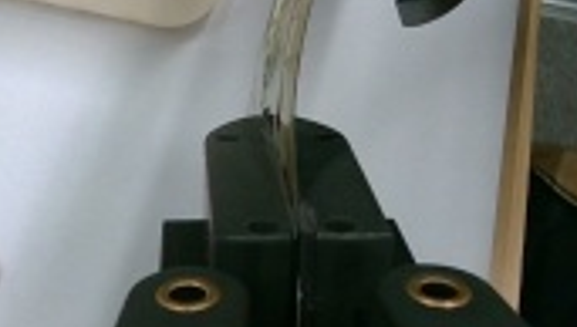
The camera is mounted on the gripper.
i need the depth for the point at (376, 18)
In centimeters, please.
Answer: Approximately 35.9 cm
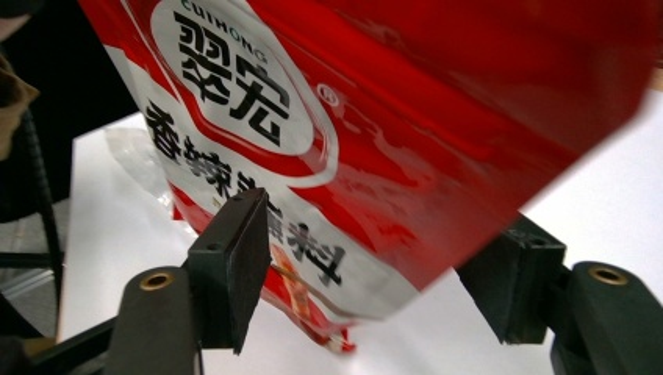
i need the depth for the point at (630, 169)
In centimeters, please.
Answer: Approximately 24.1 cm
